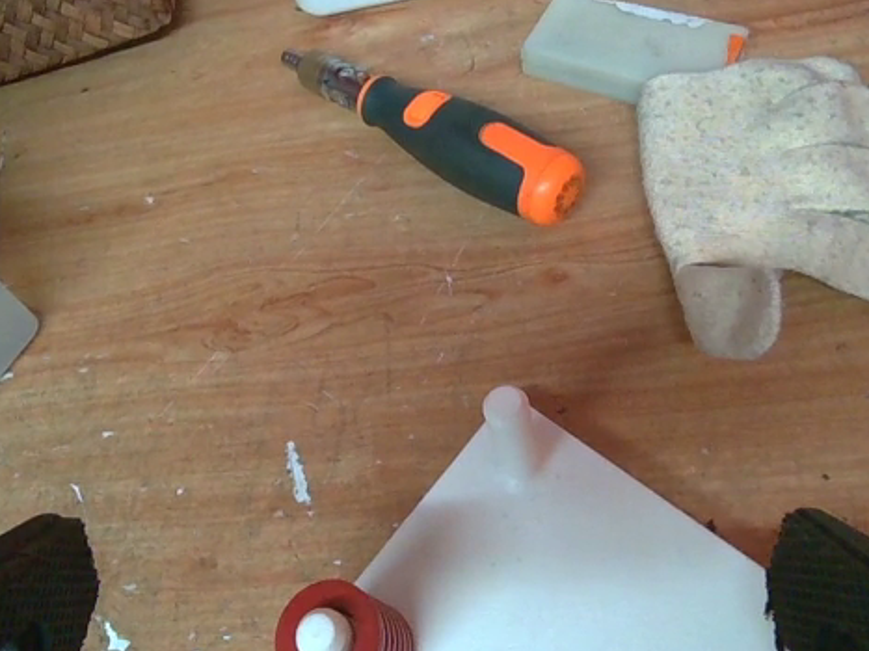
How far in front of the end effector tip, along its axis, is the large red spring at pixel (345, 646)? Measure in m. A rough figure will do. Number only.
Answer: 0.06
Am I, at my fingertips, closer than 0.1 meters to the screwdriver at pixel (486, 153)? Reply YES or NO.
Answer: NO
Looking at this frame, how far are the fingertips from the glove at pixel (767, 160)? Measure in m. A rough figure will do. Number only.
Answer: 0.26
how far should the hand go to the side and up or down to be in front of the large red spring at pixel (345, 646)
Measure in m. A rough figure will do.
Answer: left 0.02, then down 0.09
